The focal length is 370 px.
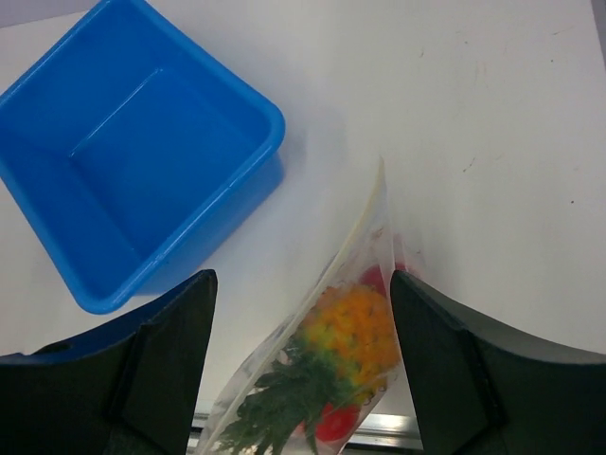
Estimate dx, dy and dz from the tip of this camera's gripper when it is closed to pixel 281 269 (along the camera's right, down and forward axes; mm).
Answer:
(-31, 31, 341)

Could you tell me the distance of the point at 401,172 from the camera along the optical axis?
19.25 inches

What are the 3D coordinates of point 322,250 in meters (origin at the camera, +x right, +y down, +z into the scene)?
(0.020, 0.025, 0.484)

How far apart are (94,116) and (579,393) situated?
2.375ft

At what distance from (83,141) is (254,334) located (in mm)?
453

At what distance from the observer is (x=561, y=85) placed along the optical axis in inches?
18.57

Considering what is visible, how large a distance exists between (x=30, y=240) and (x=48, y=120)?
0.643 ft

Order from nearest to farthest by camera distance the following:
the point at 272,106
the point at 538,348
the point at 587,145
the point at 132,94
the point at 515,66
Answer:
the point at 538,348, the point at 272,106, the point at 587,145, the point at 515,66, the point at 132,94

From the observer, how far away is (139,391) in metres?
0.082

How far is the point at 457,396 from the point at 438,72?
1.726 ft

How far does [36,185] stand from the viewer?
0.503 m

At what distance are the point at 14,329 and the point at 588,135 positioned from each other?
842mm

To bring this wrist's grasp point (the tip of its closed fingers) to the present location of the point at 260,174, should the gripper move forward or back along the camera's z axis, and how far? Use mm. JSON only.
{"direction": "forward", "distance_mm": 305}

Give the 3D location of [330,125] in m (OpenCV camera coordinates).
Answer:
(0.035, -0.152, 0.533)

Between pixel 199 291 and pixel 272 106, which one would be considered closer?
pixel 199 291

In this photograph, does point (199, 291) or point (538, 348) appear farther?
point (199, 291)

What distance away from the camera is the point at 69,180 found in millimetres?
589

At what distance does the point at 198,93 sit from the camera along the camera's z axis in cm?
59.5

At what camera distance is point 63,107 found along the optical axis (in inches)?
22.80

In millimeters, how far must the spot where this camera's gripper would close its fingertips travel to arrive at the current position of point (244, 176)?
269

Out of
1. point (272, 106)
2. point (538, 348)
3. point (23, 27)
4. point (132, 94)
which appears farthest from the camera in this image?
point (23, 27)

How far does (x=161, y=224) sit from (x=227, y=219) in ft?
0.458

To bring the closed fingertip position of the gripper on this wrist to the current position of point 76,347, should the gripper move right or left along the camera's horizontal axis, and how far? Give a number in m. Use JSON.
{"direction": "left", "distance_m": 0.046}

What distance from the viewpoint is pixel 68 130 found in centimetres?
60.4

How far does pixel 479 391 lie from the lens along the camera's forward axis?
0.246 ft

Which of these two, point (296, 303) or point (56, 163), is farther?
point (56, 163)

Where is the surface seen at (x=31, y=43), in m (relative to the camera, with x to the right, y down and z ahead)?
(-0.557, -0.381, 0.744)
